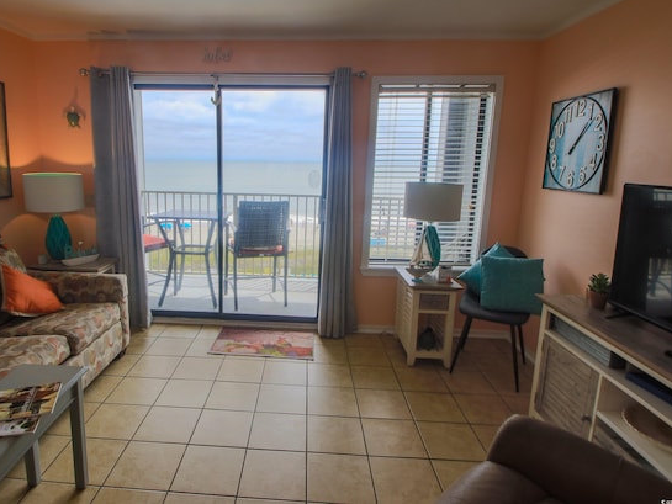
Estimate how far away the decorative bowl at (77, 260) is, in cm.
327.0
